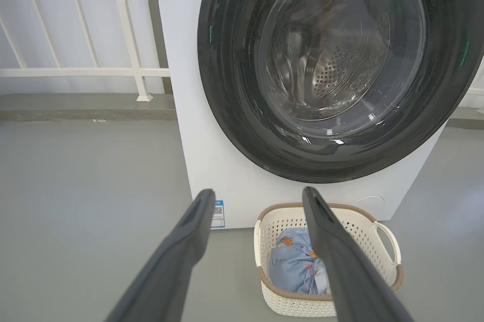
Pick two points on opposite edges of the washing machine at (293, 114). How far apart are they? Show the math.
Real size ≈ 51.7 cm
Opposite edges: (177, 114), (450, 114)
Size in pixels = 450 - 177 = 273 px
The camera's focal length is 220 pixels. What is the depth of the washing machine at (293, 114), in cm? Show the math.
Depth = focal length · real size / size in pixels = 220 · 51.7 / 273 = 41.7 cm
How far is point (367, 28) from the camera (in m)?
0.388
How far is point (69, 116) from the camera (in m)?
1.139
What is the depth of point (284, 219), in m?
0.561
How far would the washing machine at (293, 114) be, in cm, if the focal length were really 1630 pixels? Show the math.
Depth = focal length · real size / size in pixels = 1630 · 51.7 / 273 = 308.7 cm
